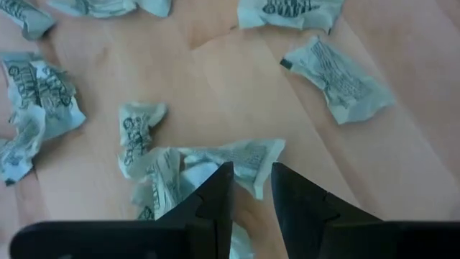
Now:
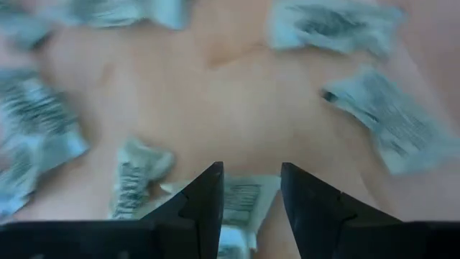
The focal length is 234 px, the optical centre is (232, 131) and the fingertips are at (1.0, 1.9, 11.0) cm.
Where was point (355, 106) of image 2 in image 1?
[308, 71]
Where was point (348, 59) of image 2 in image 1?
[302, 34]
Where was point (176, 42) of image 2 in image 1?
[162, 28]
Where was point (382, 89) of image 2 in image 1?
[329, 56]
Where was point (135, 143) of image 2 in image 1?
[132, 103]
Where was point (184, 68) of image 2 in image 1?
[170, 48]
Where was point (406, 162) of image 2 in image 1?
[350, 113]
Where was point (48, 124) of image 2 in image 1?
[50, 99]
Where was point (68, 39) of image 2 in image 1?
[71, 29]
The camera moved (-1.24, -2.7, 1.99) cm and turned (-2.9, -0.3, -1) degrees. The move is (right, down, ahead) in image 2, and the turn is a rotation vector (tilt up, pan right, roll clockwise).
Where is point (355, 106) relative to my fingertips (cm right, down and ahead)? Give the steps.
Same point in image 1: (308, 71)
Lens distortion: small
Without the rotation = (308, 71) rotated by (2.9, 0.3, 1) degrees = (312, 59)
Parallax in y = 59 - 106 = -47 px
Pixels from centre = 59 - 131 = -72 px
Depth = (focal length * move down - pixels from centre * move ahead) / parallax = (234 * (-2.7) - (-72) * 1.99) / (-47) = (-631.8 - (-143.28)) / (-47) = -488.52 / (-47) = 10.4 cm
Right of the camera = (x - centre x) * depth / focal length = (355 - 232) * 10.4 / 234 = 5.5 cm
Down from the camera = (y - centre y) * depth / focal length = (106 - 131) * 10.4 / 234 = -1.1 cm
Offset = (right, down, depth) - fingertips = (5.5, -1.1, 10.4) - (1.0, 1.9, 11.0) = (4.5, -3.0, -0.6) cm
If I closed now, would that point be between the fingertips? no
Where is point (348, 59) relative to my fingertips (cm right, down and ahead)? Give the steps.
Same point in image 1: (302, 34)
Lens distortion: small
Without the rotation = (302, 34) rotated by (2.9, 0.3, 1) degrees = (307, 21)
Parallax in x = 307 - 348 = -41 px
Pixels from centre = 307 - 232 = 75 px
Depth = (focal length * move right - pixels from centre * move ahead) / parallax = (234 * (-1.24) - 75 * 1.99) / (-41) = (-290.16 - 149.25) / (-41) = -439.41 / (-41) = 10.7 cm
Right of the camera = (x - centre x) * depth / focal length = (348 - 232) * 10.7 / 234 = 5.3 cm
Down from the camera = (y - centre y) * depth / focal length = (59 - 131) * 10.7 / 234 = -3.3 cm
Offset = (right, down, depth) - fingertips = (5.3, -3.3, 10.7) - (1.0, 1.9, 11.0) = (4.3, -5.2, -0.3) cm
If I closed now, would that point be between the fingertips? no
